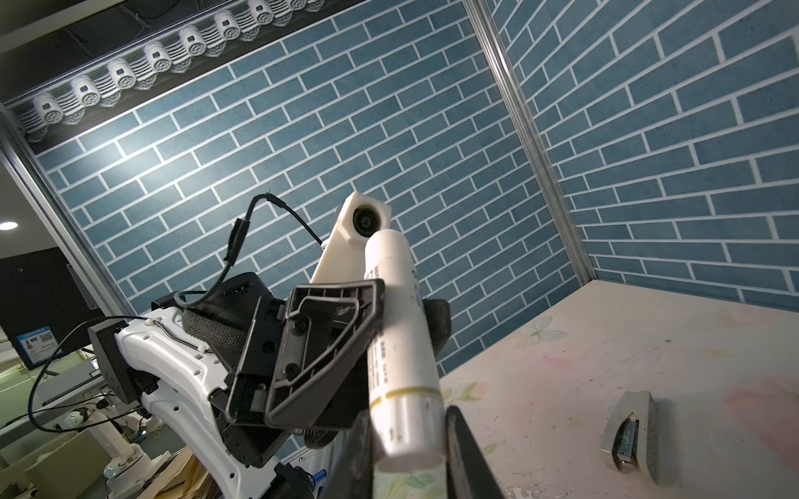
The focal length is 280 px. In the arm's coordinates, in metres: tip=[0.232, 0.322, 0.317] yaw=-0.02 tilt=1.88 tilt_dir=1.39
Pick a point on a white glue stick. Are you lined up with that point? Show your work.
White glue stick: pixel (400, 329)
Spot straight below the gripper: below the picture
Offset right in the picture: about 0.011 m
Offset up in the picture: about 0.012 m
Picture right, in the arm's axes = (cos(yaw), sin(yaw)) = (cos(-0.02), sin(-0.02)) = (1.000, -0.020)
Picture up, in the arm's axes = (-sin(yaw), cos(yaw)) = (0.020, 1.000)
Move = offset right * picture right + offset up * picture up = 0.011 * (1.000, -0.020) + 0.012 * (0.020, 1.000) = (0.011, 0.012) m
New position = tip + move = (0.232, 0.322) + (0.011, 0.012) = (0.243, 0.334) m
Distance to move = sqrt(0.011^2 + 0.012^2) = 0.016 m
Lined up (within 0.02 m)? 0.016 < 0.02, so yes
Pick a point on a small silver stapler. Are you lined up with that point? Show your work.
Small silver stapler: pixel (633, 436)
Spot straight below the gripper: below the picture
Offset right in the picture: about 0.170 m
Offset up in the picture: about 0.215 m
Picture right, in the arm's axes = (cos(yaw), sin(yaw)) = (cos(-0.02), sin(-0.02)) = (1.000, -0.020)
Picture up, in the arm's axes = (-sin(yaw), cos(yaw)) = (0.020, 1.000)
Move = offset right * picture right + offset up * picture up = 0.170 * (1.000, -0.020) + 0.215 * (0.020, 1.000) = (0.174, 0.212) m
New position = tip + move = (0.232, 0.322) + (0.174, 0.212) = (0.406, 0.534) m
Distance to move = sqrt(0.174^2 + 0.212^2) = 0.274 m
Lined up (within 0.02 m)? 0.274 >= 0.02, so no
